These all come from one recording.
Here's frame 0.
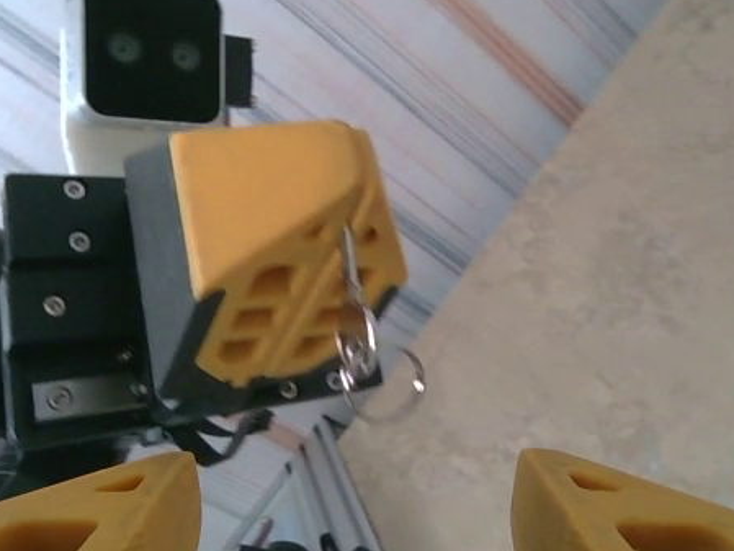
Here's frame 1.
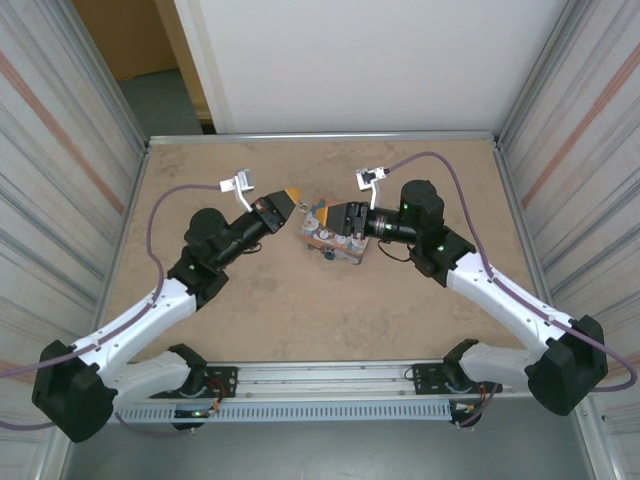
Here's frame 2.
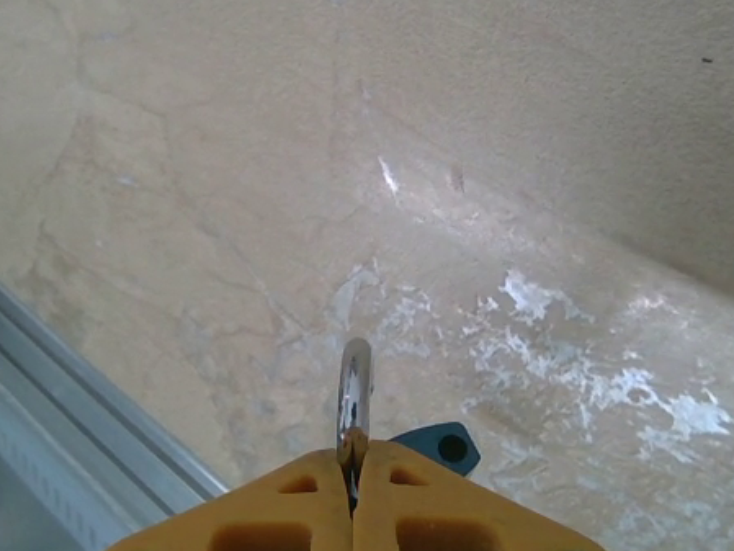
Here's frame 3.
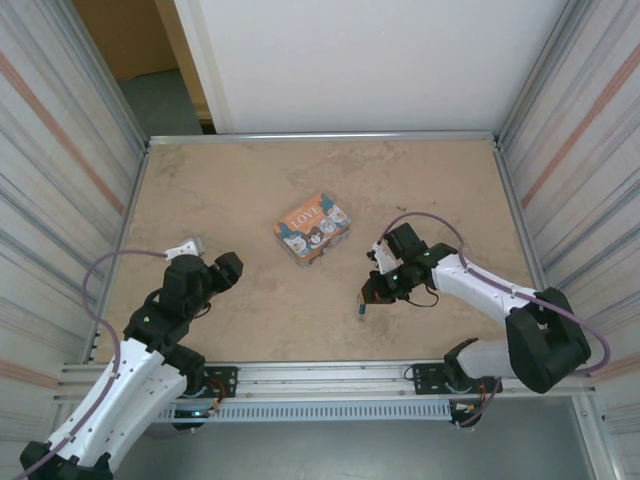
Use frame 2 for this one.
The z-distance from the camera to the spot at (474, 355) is 15.3 centimeters.
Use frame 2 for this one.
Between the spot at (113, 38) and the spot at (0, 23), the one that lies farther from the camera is the spot at (0, 23).
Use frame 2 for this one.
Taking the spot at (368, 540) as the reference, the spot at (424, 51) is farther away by 6.7 centimeters.
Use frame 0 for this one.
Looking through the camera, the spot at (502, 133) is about 75.7 centimeters away.
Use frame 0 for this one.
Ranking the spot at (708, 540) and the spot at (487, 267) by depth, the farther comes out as the spot at (487, 267).
